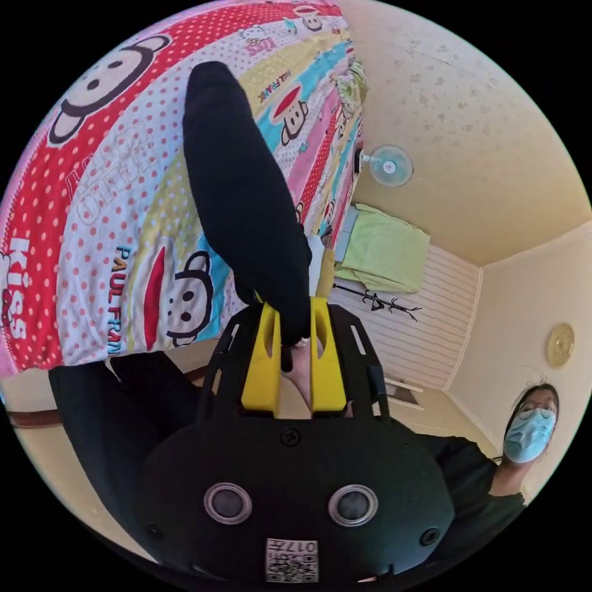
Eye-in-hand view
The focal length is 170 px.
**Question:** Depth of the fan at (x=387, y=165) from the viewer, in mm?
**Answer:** 859 mm

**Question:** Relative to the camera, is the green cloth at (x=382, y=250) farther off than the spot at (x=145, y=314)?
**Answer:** yes

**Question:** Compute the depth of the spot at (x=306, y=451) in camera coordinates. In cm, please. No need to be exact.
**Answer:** 4 cm

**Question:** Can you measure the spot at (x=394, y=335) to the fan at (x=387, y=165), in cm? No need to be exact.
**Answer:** 187 cm

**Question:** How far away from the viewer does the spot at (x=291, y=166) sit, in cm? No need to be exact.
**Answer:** 38 cm

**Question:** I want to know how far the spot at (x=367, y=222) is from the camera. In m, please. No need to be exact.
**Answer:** 1.73 m

